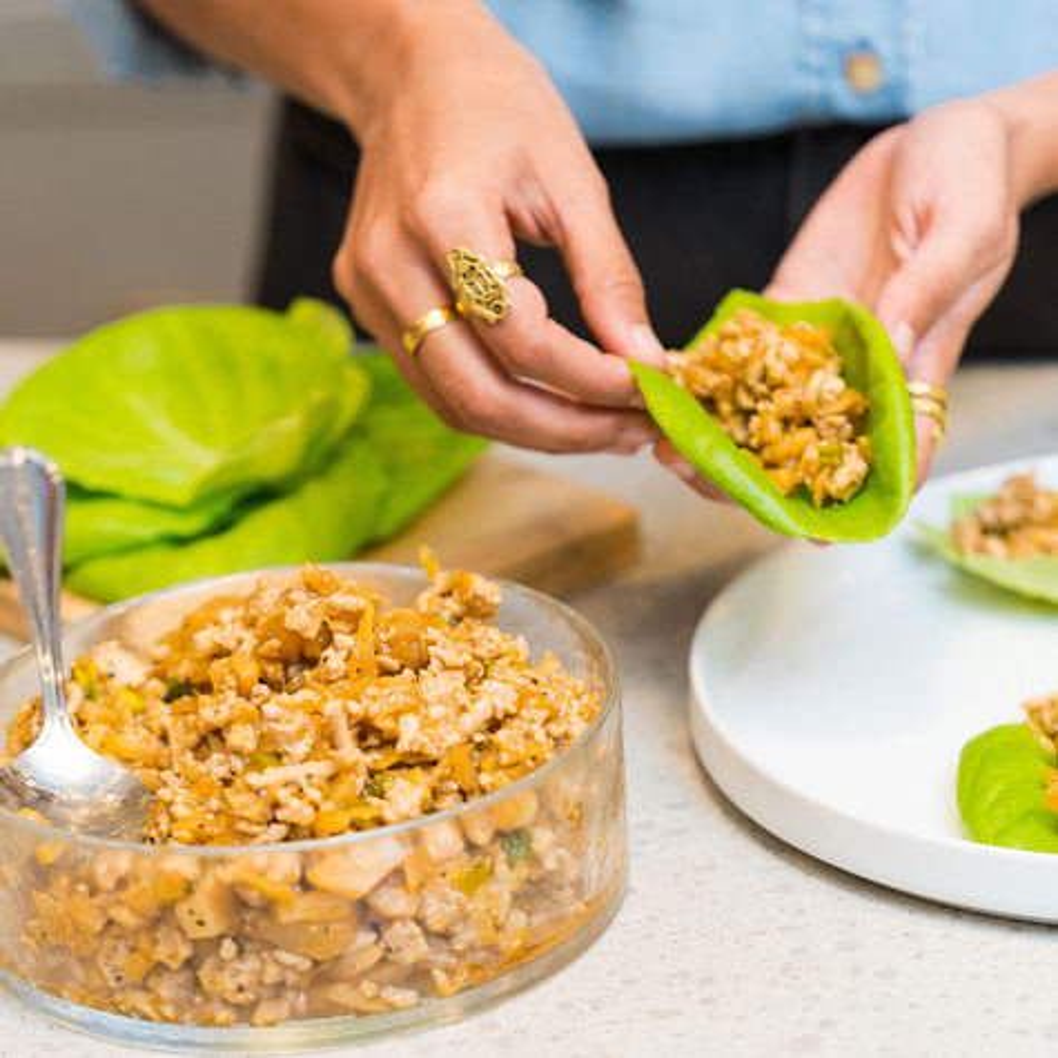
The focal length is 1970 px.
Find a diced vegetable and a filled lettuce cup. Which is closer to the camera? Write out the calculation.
Diced vegetable: at (357, 865), depth ≈ 50.2 cm
Filled lettuce cup: at (794, 415), depth ≈ 65.1 cm
Comparison: 50.2 < 65.1
Answer: diced vegetable
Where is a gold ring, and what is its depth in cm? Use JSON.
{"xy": [482, 283], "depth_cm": 65.2}
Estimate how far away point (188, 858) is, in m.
0.504
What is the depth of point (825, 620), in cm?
71.1
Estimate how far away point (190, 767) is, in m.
0.548
